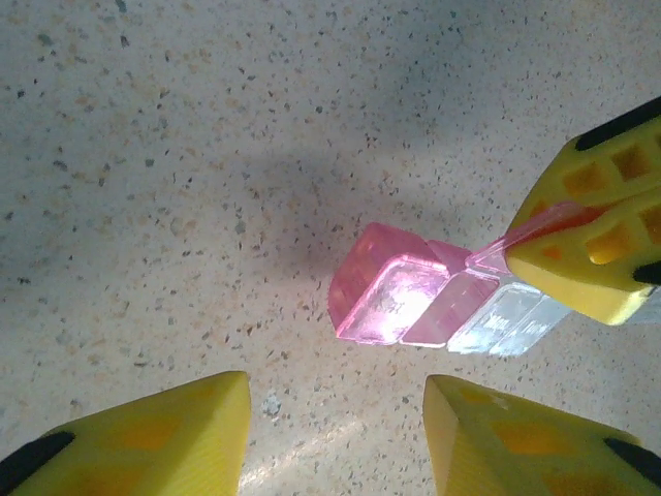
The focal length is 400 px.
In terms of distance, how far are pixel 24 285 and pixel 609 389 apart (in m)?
0.38

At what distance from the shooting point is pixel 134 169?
0.13 m

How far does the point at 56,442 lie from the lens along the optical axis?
0.201 ft

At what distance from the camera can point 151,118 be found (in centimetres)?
13.7

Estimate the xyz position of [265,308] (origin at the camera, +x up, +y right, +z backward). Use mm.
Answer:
(-24, -26, -159)

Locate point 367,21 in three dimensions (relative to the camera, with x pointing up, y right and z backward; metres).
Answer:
(0.106, 0.017, -0.187)

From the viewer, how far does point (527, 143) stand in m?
0.26

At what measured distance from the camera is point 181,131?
142 mm

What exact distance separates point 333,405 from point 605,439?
128mm

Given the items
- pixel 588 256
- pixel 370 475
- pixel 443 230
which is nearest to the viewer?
pixel 588 256

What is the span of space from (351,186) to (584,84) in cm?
23.5

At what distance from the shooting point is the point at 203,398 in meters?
0.08

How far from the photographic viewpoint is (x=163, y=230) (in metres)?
0.14

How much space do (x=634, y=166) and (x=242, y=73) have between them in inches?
5.32

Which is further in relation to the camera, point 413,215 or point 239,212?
point 413,215

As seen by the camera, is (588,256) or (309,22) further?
(309,22)

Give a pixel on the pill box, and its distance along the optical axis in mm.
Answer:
(413, 300), 136 mm

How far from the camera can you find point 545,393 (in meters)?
0.27
